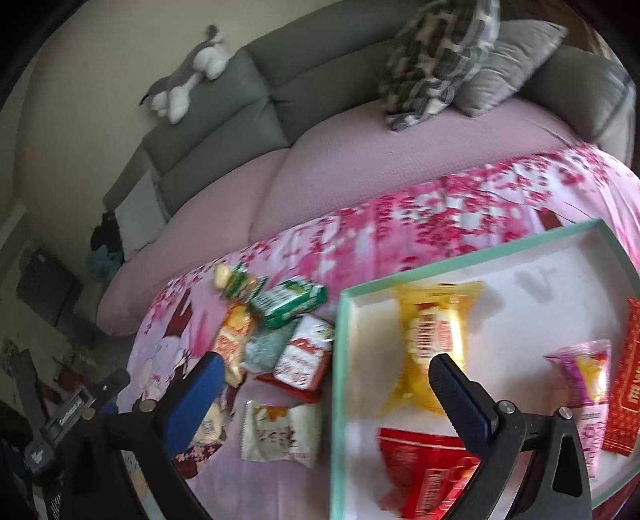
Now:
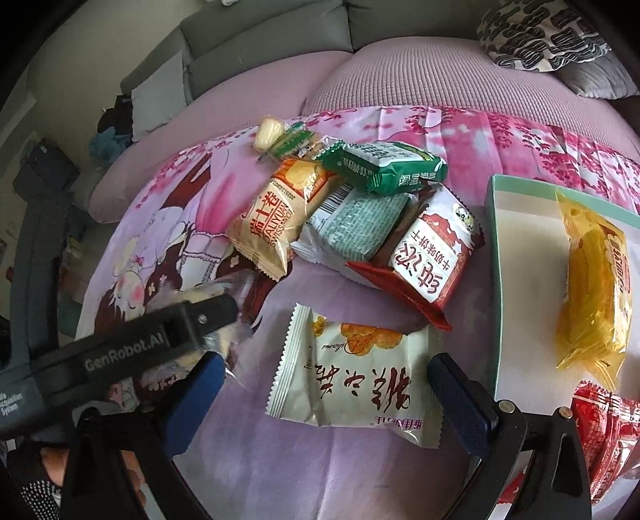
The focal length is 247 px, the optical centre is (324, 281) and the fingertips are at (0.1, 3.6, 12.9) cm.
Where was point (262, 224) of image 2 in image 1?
[221, 356]
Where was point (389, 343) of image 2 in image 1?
[283, 413]
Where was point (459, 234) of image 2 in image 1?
[319, 344]
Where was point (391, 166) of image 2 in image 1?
[274, 313]
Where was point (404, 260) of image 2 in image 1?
[281, 371]
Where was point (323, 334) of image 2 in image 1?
[258, 413]
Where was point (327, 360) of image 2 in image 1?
[261, 426]
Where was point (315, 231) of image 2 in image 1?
[248, 356]
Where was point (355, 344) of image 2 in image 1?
[271, 416]
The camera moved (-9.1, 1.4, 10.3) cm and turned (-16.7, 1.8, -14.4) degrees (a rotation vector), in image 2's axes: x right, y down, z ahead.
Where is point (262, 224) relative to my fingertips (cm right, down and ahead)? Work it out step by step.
Match in image 1: (221, 356)
Lens distortion: too large to triangulate
Depth ≈ 15.3 cm
Right of the camera ≈ -4.1 cm
Down from the camera ≈ -3.7 cm
From the fingertips = (right, down, depth) - fingertips = (-4.1, -3.7, 15.3) - (0.1, 3.6, 12.9) = (-4.2, -7.3, 2.4) cm
Between the fingers? no
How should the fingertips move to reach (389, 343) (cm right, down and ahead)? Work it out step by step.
Match in image 1: (283, 413)
Lens distortion: too large to triangulate
Depth ≈ 11.2 cm
Right of the camera ≈ 3.1 cm
Down from the camera ≈ 2.9 cm
From the fingertips = (right, down, depth) - fingertips = (3.1, 2.9, 11.2) - (0.1, 3.6, 12.9) = (3.0, -0.7, -1.7) cm
Between the fingers? maybe
